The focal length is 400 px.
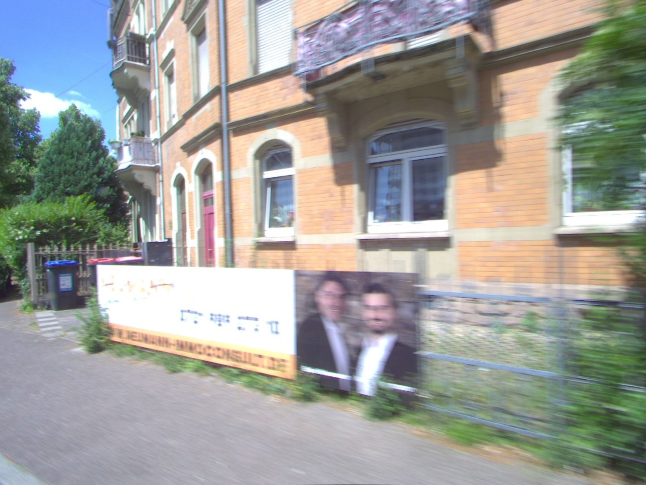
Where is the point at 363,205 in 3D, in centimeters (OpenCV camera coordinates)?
(77, -66, 743)

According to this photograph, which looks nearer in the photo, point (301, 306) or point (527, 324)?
point (301, 306)

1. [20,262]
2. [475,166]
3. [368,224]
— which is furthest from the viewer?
[20,262]

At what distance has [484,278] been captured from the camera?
19.8 feet

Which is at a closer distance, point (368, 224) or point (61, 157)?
point (368, 224)

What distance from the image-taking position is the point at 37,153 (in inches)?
1245

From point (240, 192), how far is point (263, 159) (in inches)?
35.8

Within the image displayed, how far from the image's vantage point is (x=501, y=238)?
589 centimetres

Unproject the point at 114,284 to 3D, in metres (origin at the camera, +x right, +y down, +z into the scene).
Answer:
(-2.82, 0.55, 5.59)

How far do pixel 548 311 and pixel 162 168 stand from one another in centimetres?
1269

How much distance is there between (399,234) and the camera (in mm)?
6895

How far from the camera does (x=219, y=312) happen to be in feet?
14.2

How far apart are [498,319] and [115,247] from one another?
11185mm

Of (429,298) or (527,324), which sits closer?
(429,298)

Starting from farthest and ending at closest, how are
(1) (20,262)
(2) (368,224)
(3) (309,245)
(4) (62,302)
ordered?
(1) (20,262), (4) (62,302), (3) (309,245), (2) (368,224)

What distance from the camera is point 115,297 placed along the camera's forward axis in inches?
220

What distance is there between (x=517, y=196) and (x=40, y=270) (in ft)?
40.1

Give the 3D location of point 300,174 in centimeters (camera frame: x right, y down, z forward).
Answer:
(-46, -134, 823)

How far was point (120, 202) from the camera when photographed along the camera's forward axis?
16419 millimetres

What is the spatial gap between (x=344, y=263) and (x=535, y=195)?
139 inches

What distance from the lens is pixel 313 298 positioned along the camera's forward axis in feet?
11.8

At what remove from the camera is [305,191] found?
26.7 ft

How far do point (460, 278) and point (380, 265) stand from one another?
149 cm
